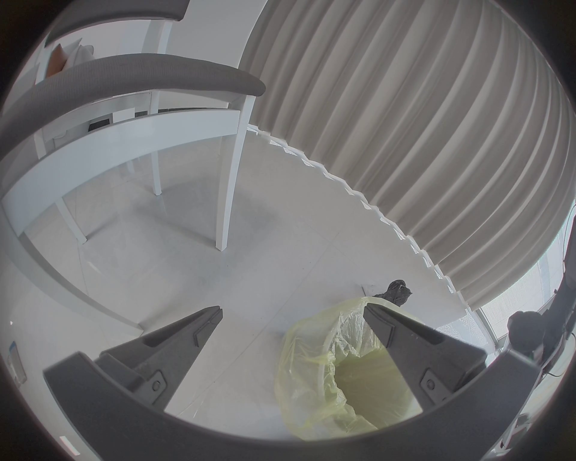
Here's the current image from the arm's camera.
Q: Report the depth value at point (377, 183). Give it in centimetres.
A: approx. 108.1 cm
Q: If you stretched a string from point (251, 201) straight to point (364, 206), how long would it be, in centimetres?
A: approx. 88.5 cm
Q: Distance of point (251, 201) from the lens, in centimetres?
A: approx. 68.2 cm
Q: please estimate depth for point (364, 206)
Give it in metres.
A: approx. 1.144 m
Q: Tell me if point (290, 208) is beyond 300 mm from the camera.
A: yes
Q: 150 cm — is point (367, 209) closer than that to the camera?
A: yes
